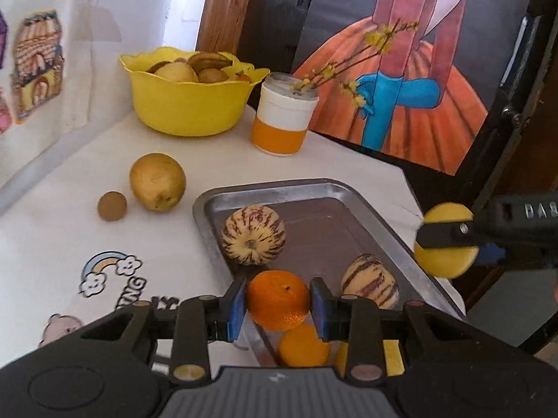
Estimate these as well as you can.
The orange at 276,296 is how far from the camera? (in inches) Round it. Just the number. 5
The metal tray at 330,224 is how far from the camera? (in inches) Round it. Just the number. 13
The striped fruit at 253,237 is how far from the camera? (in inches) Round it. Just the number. 9
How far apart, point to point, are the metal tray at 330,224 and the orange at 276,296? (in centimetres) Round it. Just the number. 20
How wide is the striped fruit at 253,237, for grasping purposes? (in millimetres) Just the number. 49
